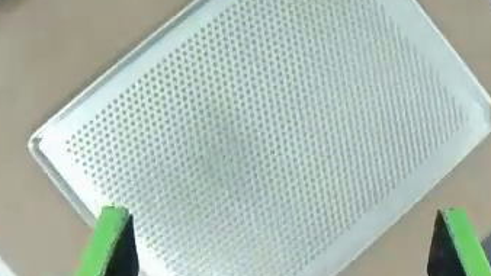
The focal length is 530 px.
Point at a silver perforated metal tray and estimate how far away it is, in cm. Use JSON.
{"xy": [266, 135], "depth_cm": 52.4}
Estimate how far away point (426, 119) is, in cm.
54.6
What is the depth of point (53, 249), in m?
0.490
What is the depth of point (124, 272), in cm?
12.3
